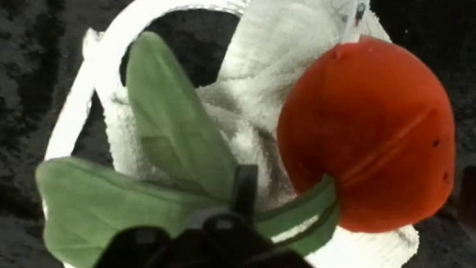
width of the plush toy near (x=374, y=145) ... 7.9 cm
